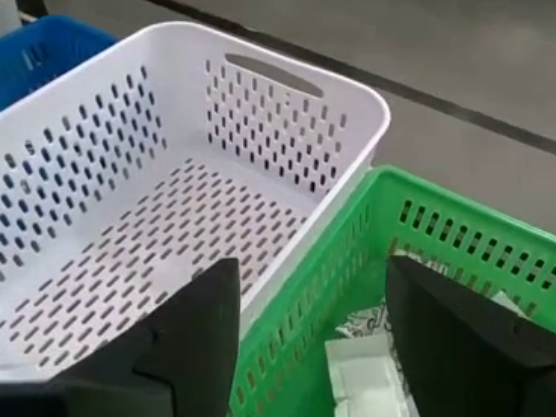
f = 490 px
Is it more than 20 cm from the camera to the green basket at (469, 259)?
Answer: yes
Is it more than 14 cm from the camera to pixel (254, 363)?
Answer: yes
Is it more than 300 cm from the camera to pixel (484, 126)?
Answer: no
